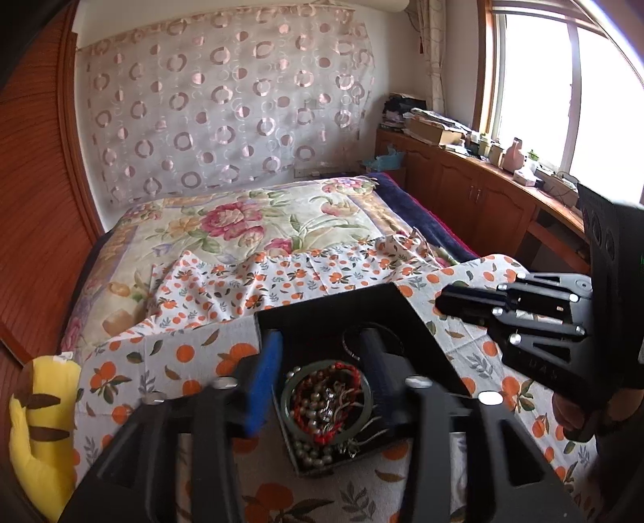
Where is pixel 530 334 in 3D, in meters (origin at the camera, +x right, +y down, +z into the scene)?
(0.122, 0.035, 0.103)

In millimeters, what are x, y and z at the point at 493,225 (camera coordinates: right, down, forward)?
(977, -276, 1145)

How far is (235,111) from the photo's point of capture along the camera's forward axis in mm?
1441

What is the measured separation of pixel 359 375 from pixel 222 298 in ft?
1.76

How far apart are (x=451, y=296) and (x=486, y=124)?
6.664 feet

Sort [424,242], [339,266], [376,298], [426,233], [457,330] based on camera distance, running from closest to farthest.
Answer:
1. [376,298]
2. [457,330]
3. [339,266]
4. [424,242]
5. [426,233]

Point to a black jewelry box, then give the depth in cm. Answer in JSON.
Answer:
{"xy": [387, 306], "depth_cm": 22.1}

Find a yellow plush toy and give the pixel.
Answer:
(36, 435)

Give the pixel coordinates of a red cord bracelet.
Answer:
(322, 437)

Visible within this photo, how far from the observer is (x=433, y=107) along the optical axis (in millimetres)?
1519

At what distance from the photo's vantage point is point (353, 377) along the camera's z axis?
173mm

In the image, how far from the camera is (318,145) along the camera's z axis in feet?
5.96

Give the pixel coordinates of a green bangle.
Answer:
(367, 402)

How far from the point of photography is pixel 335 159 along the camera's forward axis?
1.93 meters

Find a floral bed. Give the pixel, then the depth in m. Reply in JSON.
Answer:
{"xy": [250, 225], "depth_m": 0.919}

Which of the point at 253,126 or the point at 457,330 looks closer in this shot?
the point at 457,330

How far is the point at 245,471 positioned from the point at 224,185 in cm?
197.9

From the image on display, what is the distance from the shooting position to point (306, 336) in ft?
0.70

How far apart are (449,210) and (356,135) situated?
1019mm

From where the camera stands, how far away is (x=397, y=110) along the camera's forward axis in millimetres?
1662

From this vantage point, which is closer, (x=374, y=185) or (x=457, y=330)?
(x=457, y=330)

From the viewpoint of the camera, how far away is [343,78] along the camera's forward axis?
149.4 centimetres
